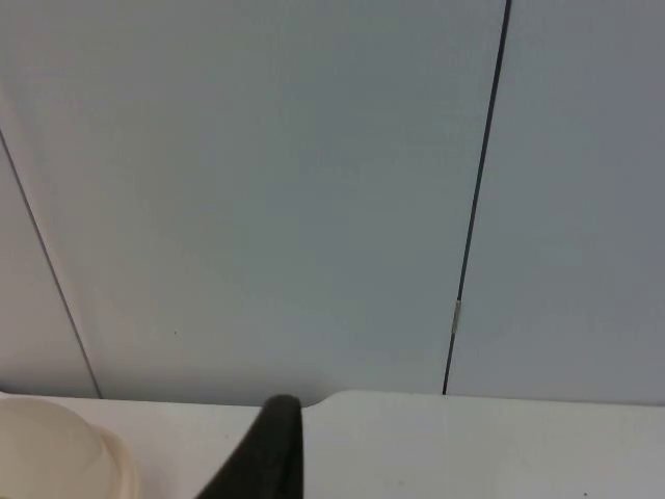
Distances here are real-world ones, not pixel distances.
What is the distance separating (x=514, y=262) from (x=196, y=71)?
329 millimetres

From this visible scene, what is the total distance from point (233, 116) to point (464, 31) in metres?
0.188

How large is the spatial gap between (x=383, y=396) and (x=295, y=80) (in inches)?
15.44

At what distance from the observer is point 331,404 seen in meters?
0.721

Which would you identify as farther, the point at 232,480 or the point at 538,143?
the point at 538,143

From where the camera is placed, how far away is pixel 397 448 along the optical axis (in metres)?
0.673

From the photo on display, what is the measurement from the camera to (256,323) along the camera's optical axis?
0.667 m

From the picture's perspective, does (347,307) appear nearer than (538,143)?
No

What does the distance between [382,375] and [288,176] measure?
28.0 cm

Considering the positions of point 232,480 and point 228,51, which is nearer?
point 232,480

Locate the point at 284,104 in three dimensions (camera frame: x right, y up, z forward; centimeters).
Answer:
(-3.7, 12.8, 49.8)

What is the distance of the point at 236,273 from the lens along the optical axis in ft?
2.041

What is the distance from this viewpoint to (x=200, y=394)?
748mm

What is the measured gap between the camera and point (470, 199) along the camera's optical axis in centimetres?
55.0

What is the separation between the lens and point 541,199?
0.546 meters

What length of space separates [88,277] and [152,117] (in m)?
0.201

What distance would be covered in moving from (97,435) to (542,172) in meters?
0.412

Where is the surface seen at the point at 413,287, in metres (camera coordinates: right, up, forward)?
(0.081, -0.019, 0.623)

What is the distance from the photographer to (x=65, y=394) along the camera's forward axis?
2.472 feet

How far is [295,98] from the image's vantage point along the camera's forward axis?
0.494 m

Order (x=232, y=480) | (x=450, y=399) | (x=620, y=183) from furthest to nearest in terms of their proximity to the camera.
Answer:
(x=450, y=399), (x=620, y=183), (x=232, y=480)

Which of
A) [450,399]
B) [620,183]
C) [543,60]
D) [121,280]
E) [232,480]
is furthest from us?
[450,399]

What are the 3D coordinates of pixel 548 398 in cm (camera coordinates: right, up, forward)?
(24.7, -14.9, 72.6)
